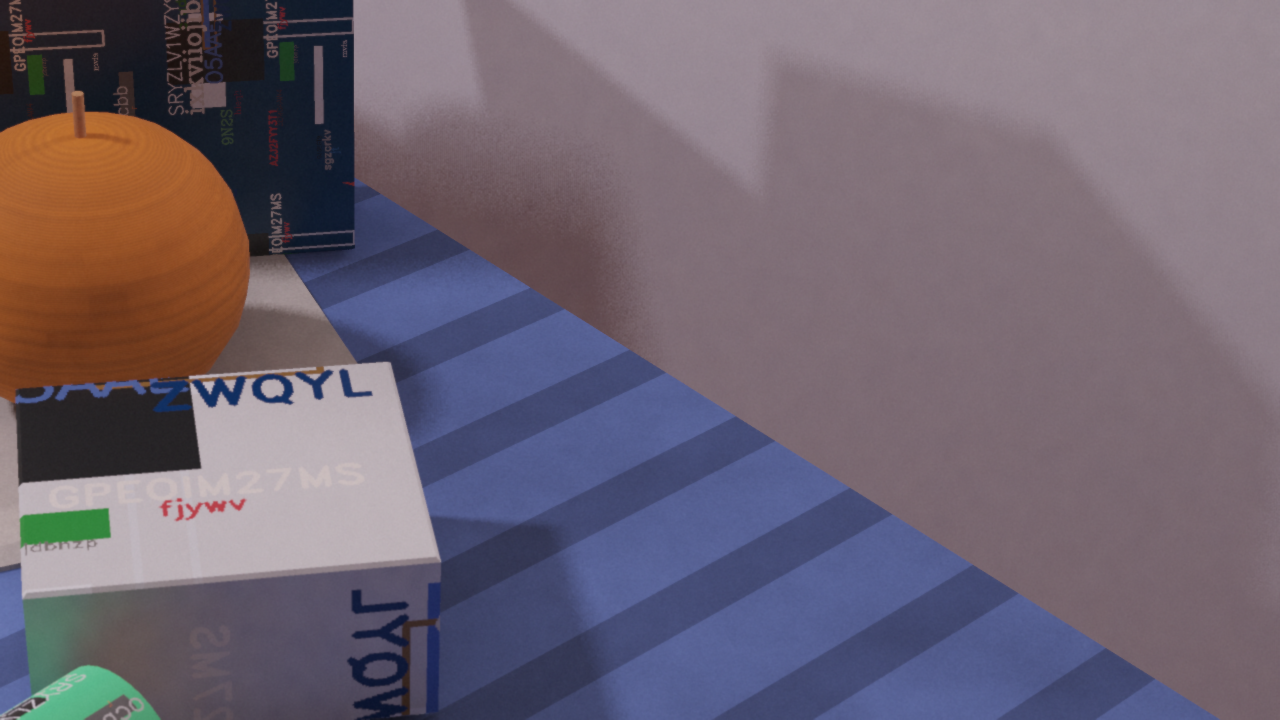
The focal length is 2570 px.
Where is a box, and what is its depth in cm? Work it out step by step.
Pixel: (231, 543)
Edge pixels: (21, 566), (433, 536)
Span in the image = √((433 - 21)² + (566 - 536)²) = 413 px
Physical span ≈ 7.6 cm
Distance = focal length · physical span / span in the image = 2570 · 7.6 / 413 = 47.3 cm
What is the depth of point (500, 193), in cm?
114.8
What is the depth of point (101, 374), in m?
0.551
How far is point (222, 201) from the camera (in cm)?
56.6
